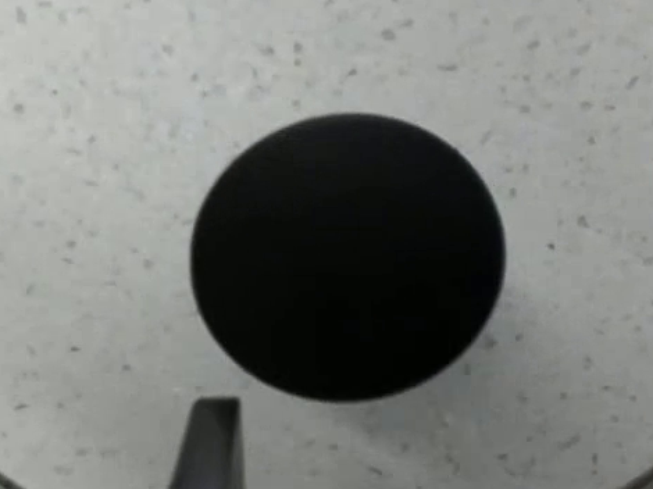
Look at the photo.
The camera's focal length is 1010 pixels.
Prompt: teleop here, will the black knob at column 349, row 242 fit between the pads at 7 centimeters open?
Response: Yes.

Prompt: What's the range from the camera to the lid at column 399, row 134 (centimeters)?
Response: Depth: 17.5 centimeters.

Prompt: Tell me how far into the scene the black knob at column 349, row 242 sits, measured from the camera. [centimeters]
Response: Around 18.4 centimeters.

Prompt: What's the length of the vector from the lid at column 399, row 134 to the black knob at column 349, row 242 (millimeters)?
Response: Around 22 millimeters.

